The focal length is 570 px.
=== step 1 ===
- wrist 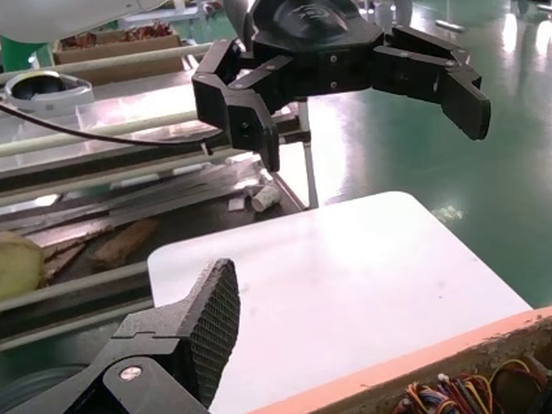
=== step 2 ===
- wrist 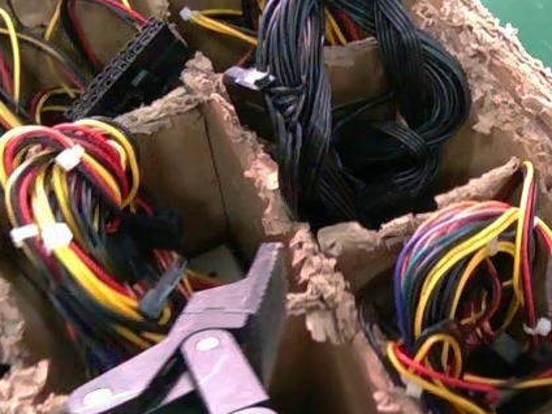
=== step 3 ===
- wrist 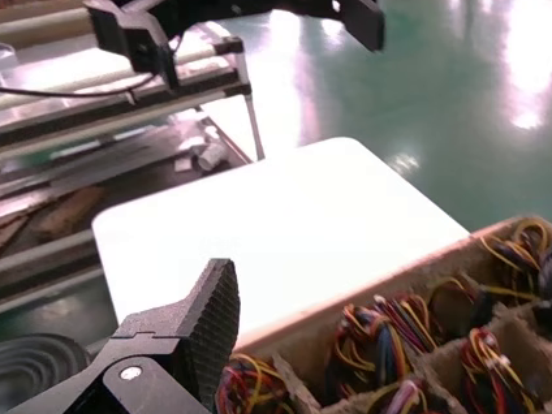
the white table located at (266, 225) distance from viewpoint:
41.4 in.
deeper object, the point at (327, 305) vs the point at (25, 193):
The point at (25, 193).
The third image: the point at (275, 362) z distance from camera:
17.7 in.
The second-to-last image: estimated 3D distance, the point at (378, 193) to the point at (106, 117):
4.0 in.
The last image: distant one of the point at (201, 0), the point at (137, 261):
The point at (137, 261).
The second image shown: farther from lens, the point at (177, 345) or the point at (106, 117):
The point at (106, 117).
